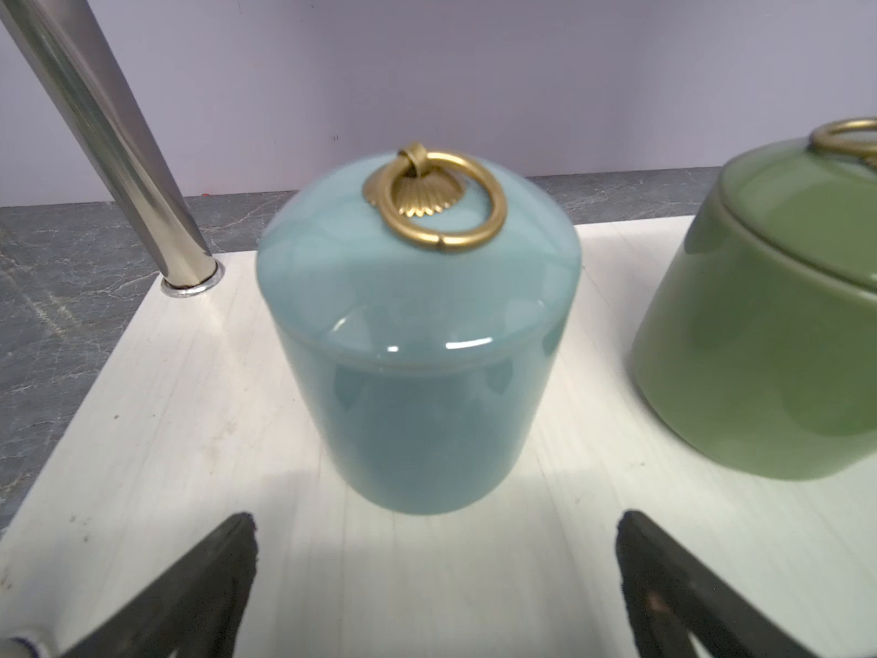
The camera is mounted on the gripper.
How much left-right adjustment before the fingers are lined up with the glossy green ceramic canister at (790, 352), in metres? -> It comes to 0.093 metres to the right.
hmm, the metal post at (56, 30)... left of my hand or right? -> Left, as far as I can tell.
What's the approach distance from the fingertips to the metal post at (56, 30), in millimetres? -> Looks like 87 millimetres.
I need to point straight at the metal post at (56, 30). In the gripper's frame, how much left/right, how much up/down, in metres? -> The gripper should go 0.123 metres to the left and 0.114 metres up.
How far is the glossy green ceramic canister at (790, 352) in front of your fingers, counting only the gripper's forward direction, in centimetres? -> Approximately 1.9 centimetres.
